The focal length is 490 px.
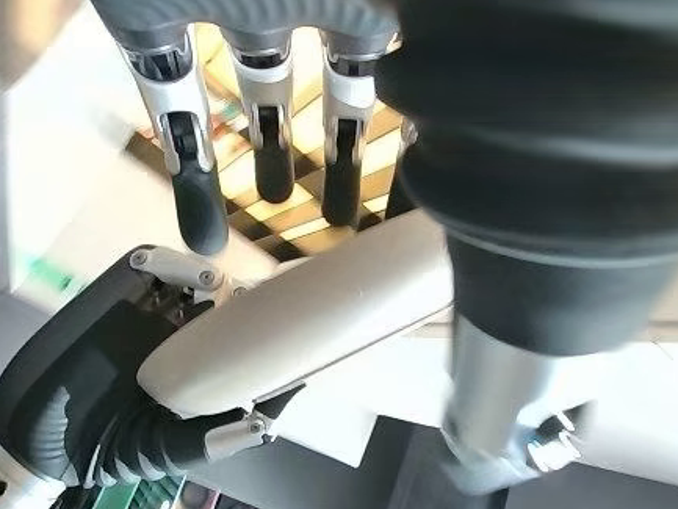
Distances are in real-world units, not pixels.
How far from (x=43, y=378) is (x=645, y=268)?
0.210 meters

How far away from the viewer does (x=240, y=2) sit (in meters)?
0.083

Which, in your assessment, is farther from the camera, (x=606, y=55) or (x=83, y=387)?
(x=83, y=387)

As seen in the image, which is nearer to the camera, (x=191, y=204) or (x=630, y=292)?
(x=630, y=292)

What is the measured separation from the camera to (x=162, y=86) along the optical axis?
0.402 ft

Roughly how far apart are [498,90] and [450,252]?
0.114 feet

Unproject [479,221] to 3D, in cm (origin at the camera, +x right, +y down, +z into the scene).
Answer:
(1.9, -0.4, 6.7)

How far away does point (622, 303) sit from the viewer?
0.252ft

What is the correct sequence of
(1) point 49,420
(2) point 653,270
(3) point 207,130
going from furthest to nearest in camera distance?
(1) point 49,420
(3) point 207,130
(2) point 653,270

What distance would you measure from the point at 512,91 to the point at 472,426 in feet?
0.293

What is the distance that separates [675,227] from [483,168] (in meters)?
0.023

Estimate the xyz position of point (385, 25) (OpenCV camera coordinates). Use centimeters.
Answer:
(1.0, -4.8, 10.6)

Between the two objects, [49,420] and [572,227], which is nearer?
[572,227]

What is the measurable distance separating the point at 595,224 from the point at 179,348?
0.155 m

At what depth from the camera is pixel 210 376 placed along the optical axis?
17.4cm

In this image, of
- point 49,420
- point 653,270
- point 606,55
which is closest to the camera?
point 606,55

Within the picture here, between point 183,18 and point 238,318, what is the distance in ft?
0.347

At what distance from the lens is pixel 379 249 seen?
0.158 metres

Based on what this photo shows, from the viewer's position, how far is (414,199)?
0.240 ft

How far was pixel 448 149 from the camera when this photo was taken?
66 millimetres

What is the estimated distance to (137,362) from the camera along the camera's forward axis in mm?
205

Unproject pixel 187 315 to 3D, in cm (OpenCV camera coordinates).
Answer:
(-7.1, 2.8, 22.2)

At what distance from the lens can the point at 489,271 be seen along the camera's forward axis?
80mm
